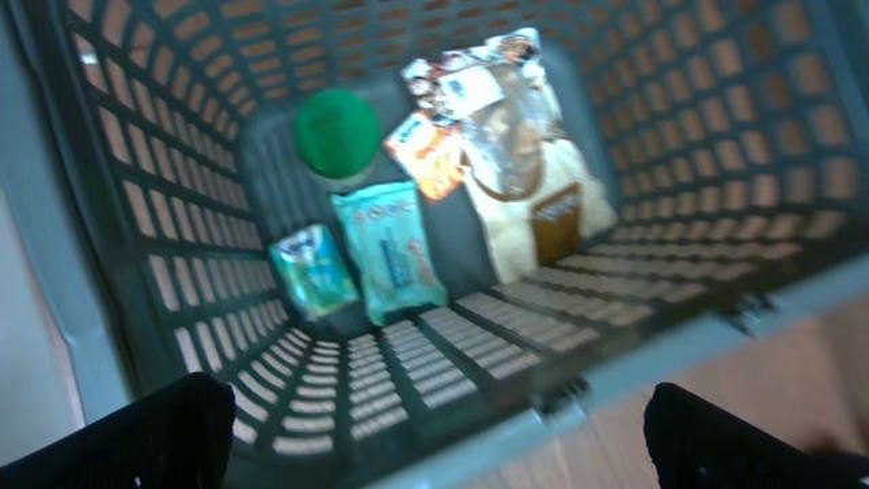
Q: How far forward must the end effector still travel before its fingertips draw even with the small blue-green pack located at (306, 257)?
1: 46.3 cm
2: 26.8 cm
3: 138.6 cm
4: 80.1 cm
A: 2: 26.8 cm
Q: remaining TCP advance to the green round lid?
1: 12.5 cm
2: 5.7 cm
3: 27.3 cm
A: 3: 27.3 cm
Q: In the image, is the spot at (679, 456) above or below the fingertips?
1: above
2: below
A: 2: below
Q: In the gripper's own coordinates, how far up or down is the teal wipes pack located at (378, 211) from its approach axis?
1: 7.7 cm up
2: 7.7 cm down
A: 2: 7.7 cm down
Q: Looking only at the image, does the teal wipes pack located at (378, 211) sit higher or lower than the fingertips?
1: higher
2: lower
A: 1: higher
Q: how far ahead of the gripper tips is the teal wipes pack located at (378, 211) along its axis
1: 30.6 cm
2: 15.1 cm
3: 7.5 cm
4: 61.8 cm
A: 1: 30.6 cm
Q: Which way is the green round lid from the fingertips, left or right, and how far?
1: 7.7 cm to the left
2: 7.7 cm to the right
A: 1: 7.7 cm to the left
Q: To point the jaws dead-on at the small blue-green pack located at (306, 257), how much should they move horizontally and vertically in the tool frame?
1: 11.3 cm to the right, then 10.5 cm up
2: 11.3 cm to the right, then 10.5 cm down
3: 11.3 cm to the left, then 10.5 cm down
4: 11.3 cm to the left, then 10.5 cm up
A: 3: 11.3 cm to the left, then 10.5 cm down
